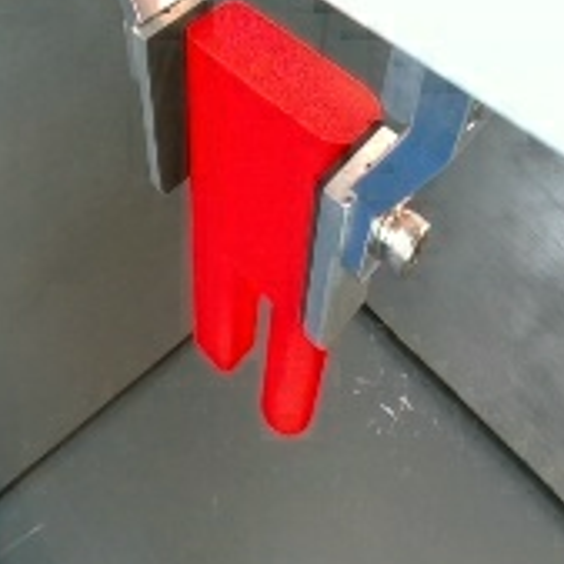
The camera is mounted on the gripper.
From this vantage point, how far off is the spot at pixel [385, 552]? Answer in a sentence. That's 13.2 in.
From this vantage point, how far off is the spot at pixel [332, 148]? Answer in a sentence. That's 4.4 in.
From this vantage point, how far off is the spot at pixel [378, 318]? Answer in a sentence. That's 17.1 in.
